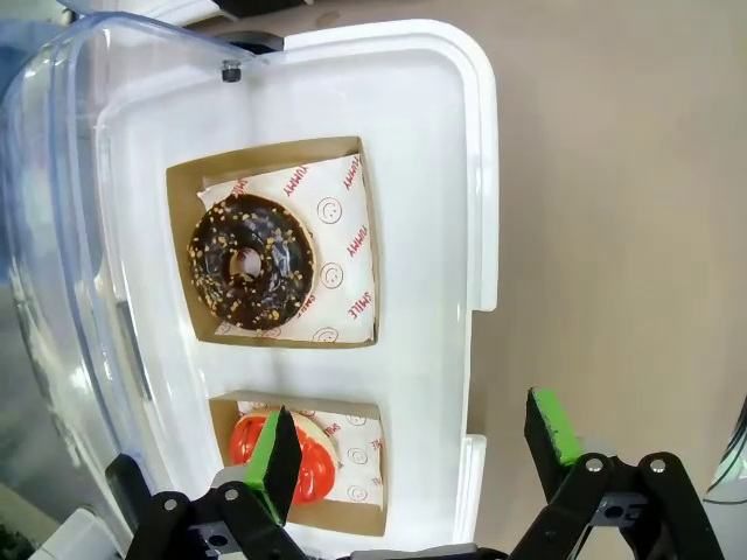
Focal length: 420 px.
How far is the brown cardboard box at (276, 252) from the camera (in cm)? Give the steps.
Physical size ≈ 13.8 cm
Endpoints: (263, 146), (288, 346)
Size in pixels = √((288 − 263)² + (346 − 146)²) = 202 px
Distance = focal length × physical size ÷ size in pixels = 420 × 13.8 ÷ 202 = 28.7 cm
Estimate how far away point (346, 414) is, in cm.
31.0
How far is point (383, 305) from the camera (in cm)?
29.3
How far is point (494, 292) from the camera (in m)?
0.255
